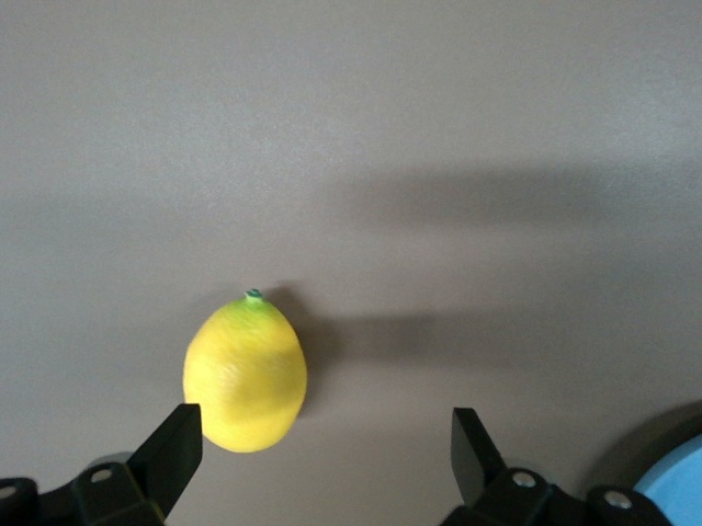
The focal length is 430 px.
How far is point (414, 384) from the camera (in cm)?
26.3
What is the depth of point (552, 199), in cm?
23.4
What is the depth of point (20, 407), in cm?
28.6
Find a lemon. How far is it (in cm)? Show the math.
Position in the image: (245, 372)
Edge pixels: (213, 315), (279, 439)
Apparent span = sqrt((279 - 213)^2 + (439 - 315)^2) = 140 px
Real span ≈ 7.1 cm
Distance from the camera = focal length * real span / apparent span = 430 * 7.1 / 140 = 21.8 cm
